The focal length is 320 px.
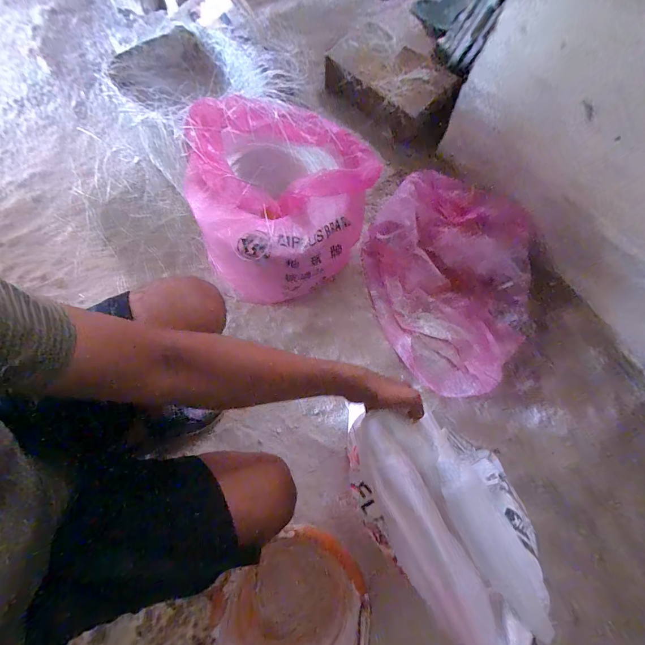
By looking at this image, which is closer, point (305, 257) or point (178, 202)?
point (305, 257)

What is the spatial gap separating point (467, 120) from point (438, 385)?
67.4 centimetres

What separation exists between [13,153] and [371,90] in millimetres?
994

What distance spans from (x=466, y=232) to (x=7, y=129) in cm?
127.4

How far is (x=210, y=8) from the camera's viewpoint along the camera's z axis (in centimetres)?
95.0

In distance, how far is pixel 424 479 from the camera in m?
0.451

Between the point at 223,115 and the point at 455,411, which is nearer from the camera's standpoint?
the point at 223,115

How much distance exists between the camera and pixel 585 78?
1.919 ft

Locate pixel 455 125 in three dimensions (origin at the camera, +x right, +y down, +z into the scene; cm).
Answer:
(34.9, -51.7, 85.2)

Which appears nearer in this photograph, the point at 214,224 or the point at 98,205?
the point at 214,224

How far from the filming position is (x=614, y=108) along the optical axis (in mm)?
580

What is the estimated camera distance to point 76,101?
3.192ft

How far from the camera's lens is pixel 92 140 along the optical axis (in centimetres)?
93.1

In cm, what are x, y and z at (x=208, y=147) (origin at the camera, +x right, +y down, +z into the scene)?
(-19.9, -30.5, 56.6)

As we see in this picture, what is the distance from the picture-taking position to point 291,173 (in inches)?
24.91

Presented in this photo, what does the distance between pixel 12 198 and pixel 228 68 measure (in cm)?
68.0

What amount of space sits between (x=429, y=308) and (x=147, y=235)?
0.769 metres

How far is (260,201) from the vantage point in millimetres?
603

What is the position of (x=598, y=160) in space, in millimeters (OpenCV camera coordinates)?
(544, -318, 638)

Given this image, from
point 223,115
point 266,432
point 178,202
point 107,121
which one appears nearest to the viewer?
point 223,115

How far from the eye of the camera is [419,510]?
45.2 centimetres

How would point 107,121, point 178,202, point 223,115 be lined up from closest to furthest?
point 223,115
point 178,202
point 107,121

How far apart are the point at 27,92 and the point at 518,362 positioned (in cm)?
159.7
